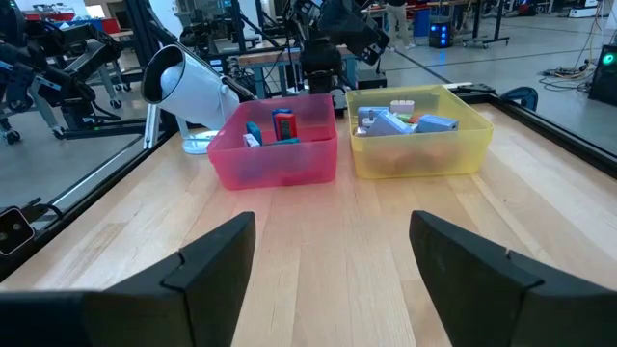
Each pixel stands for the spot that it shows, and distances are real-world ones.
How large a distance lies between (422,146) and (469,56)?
4886 millimetres

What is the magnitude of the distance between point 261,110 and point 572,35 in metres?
6.320

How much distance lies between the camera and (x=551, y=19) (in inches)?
213.15

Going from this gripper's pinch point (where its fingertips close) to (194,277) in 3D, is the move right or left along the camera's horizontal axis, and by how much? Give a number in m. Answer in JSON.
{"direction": "left", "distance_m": 0.033}

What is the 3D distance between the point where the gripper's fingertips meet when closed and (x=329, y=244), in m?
0.233

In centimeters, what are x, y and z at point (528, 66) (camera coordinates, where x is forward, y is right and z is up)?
(368.6, 263.9, 127.0)

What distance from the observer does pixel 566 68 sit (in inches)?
139.06

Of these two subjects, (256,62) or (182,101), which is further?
(256,62)

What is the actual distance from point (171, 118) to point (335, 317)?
2.063ft

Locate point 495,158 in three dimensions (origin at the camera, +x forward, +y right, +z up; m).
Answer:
(0.456, 0.276, 0.021)

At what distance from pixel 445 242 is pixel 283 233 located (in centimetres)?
28.8

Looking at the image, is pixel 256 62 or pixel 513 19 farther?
pixel 513 19

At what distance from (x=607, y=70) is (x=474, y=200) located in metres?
3.479

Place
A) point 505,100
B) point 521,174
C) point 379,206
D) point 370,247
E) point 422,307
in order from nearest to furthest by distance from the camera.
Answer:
1. point 422,307
2. point 370,247
3. point 379,206
4. point 521,174
5. point 505,100

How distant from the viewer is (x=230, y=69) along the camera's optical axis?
1.982 metres

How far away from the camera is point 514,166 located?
0.431 metres

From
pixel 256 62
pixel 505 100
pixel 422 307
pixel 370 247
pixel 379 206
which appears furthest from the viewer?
pixel 256 62

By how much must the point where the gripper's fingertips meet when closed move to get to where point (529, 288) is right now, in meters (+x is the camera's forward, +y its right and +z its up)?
(-0.052, 0.031, -0.003)

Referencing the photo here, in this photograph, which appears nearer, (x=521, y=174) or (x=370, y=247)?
(x=370, y=247)

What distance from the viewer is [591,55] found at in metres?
3.578

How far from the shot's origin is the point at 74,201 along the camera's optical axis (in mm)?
476

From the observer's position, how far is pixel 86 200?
1.574 ft

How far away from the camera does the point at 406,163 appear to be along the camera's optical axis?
1.398ft

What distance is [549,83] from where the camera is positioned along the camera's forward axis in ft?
10.798

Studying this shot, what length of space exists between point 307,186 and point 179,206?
180 mm

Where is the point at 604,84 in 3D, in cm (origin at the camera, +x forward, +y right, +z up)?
(271.8, 260.8, 77.4)

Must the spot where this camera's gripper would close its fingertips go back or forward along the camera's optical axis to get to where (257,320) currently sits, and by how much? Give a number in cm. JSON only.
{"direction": "forward", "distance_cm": 15.1}
